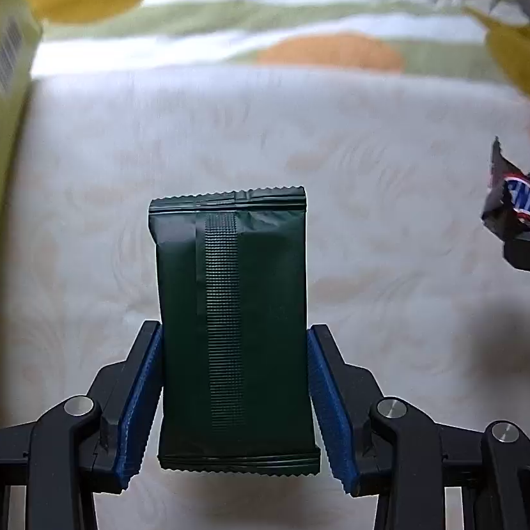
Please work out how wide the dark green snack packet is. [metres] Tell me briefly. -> Something like 0.041m.
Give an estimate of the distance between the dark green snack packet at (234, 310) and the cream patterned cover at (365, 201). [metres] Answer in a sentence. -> My estimate is 0.098m.
